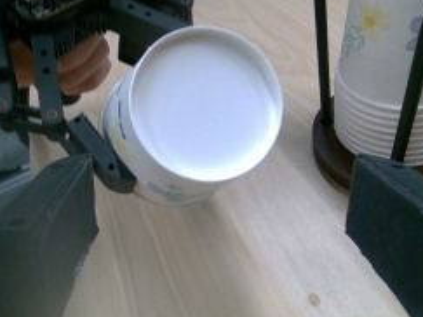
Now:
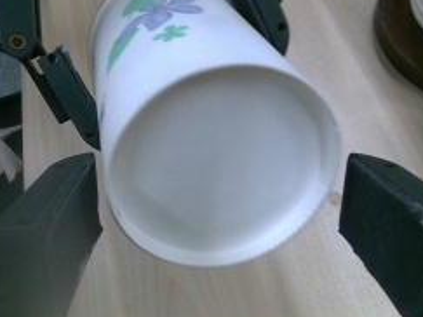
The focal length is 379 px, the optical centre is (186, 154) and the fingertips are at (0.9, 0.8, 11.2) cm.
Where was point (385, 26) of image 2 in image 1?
[322, 153]
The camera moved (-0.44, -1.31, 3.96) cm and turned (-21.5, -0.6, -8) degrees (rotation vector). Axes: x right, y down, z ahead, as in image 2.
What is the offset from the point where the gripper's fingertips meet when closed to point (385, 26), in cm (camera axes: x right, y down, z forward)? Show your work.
In image 1: (322, 153)
Lens distortion: small
With the camera's turn undone = (322, 153) rotated by (21.5, 0.6, 8) degrees = (345, 25)
Shift in x = 345 - 385 = -40 px
Pixels from centre = 345 - 186 = 159 px
Depth = (focal length * move right - pixels from centre * move ahead) / shift = (379 * (-0.44) - 159 * 3.96) / (-40) = (-166.76 - 629.64) / (-40) = -796.4 / (-40) = 19.9 cm
Right of the camera ≈ 10.6 cm
Down from the camera ≈ -6.7 cm
From the fingertips = (right, down, depth) - fingertips = (10.6, -6.7, 19.9) - (0.9, 0.8, 11.2) = (9.7, -7.5, 8.7) cm
If I closed now, would that point be between the fingertips? no
